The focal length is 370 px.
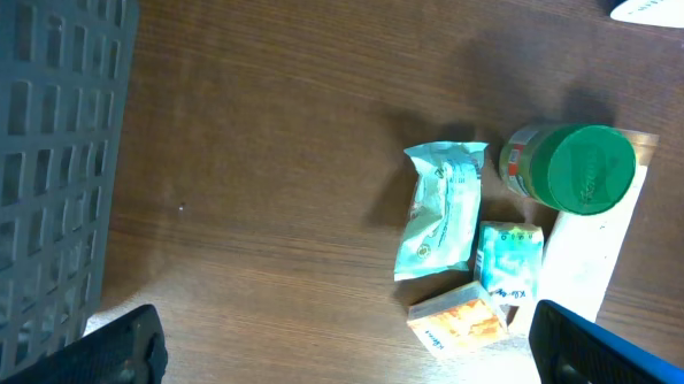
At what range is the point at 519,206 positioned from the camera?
35.2 centimetres

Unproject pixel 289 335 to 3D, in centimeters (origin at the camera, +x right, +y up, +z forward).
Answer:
(-5.2, -14.2, 37.1)

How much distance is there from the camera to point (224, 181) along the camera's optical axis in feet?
1.121

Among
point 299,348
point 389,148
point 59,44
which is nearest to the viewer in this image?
point 59,44

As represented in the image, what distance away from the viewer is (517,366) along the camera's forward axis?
1.259 ft

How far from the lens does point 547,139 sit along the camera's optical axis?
271 mm

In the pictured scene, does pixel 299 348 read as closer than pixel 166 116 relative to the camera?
No

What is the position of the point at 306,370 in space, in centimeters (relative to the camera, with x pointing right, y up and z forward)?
(-3.6, -18.2, 37.9)

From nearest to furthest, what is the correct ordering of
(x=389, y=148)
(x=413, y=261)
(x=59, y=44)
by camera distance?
(x=59, y=44) → (x=413, y=261) → (x=389, y=148)

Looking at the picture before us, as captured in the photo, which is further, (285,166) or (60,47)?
(285,166)

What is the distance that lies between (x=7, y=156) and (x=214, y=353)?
256 mm

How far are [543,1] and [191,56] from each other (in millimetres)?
310

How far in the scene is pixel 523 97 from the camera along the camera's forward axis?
334mm

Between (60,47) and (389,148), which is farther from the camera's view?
(389,148)

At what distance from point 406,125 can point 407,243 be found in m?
0.105

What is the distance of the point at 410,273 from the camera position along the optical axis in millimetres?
318

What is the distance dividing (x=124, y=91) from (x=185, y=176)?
87mm

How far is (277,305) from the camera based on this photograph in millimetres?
365

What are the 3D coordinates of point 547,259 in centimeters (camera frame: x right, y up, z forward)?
(19.2, -6.3, 34.1)

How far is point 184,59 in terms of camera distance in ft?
1.057

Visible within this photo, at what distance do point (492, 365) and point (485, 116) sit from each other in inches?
10.01

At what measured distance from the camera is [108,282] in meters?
0.357

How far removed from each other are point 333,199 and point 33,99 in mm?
222
